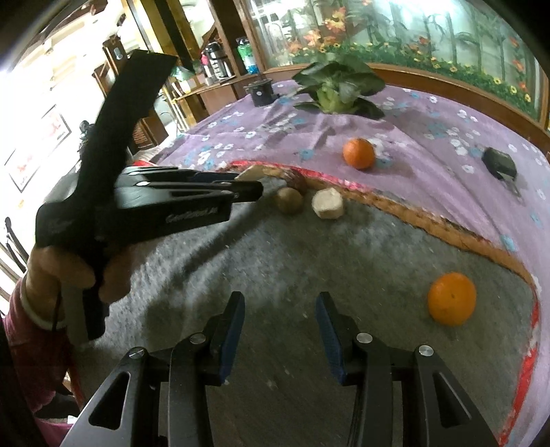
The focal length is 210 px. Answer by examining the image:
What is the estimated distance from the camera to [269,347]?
0.415 ft

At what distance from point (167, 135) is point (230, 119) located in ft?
11.722

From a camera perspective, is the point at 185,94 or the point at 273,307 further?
the point at 185,94

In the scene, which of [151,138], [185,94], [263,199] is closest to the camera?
[263,199]

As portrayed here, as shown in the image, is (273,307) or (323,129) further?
(323,129)

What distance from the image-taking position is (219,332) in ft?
0.263

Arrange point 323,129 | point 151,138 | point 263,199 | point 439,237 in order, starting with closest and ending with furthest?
point 439,237 → point 263,199 → point 323,129 → point 151,138

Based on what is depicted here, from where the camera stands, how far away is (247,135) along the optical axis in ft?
1.087

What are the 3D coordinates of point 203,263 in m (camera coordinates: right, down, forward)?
(-0.066, 0.016, 0.180)

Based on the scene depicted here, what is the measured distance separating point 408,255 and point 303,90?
308mm

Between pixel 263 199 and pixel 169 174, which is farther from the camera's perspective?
pixel 263 199

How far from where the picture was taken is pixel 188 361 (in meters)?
0.061

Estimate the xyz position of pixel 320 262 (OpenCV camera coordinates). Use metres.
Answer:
(0.032, 0.013, 0.153)

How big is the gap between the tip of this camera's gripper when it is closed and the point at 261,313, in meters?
0.021

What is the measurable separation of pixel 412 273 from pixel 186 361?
0.145 metres

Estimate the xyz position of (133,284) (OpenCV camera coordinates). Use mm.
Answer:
(-154, 43, 186)

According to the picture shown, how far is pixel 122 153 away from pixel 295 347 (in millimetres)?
145

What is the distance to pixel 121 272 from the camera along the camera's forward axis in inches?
3.84

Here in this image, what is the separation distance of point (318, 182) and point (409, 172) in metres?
0.103

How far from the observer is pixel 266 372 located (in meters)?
0.117

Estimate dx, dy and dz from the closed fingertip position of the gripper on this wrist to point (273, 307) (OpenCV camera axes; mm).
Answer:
(-4, 7, 13)

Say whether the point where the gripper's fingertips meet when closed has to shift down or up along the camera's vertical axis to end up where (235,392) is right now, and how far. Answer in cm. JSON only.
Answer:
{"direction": "down", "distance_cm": 5.9}

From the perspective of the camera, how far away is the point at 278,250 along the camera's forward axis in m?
0.169

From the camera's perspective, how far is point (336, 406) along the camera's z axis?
9.4cm

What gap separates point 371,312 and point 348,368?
2.69 inches

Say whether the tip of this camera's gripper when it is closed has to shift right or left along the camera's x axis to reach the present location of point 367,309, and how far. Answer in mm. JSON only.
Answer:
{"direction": "right", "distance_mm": 57}

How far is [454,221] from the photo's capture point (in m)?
0.136
